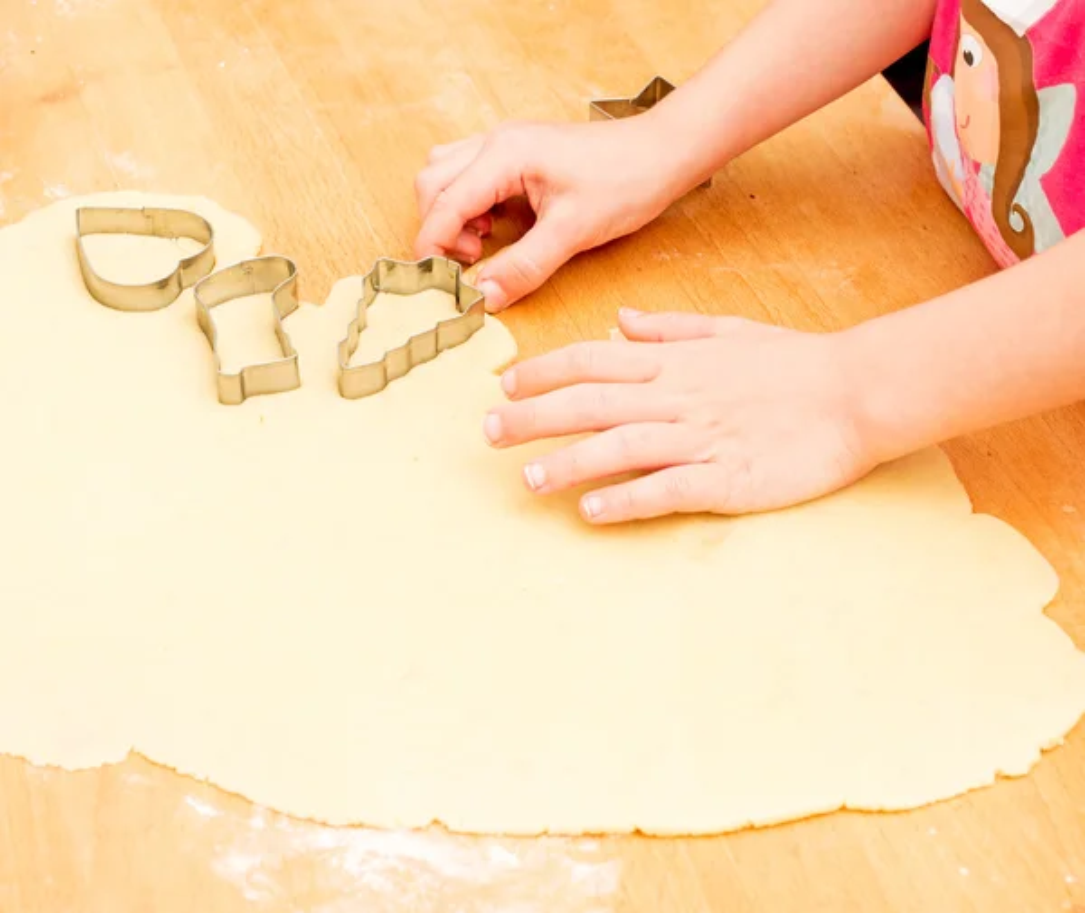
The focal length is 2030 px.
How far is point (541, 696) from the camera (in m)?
0.62
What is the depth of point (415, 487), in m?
0.67
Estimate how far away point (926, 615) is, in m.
0.65
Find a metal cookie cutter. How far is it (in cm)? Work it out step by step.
Location: (281, 306)
Opposite edges: (248, 261), (257, 395)
Size in the image = √((257 - 248)² + (395 - 261)²) = 134 px
True size ≈ 4.8 cm
Distance = focal length · true size / size in the image = 2030 · 4.8 / 134 = 72.7 cm
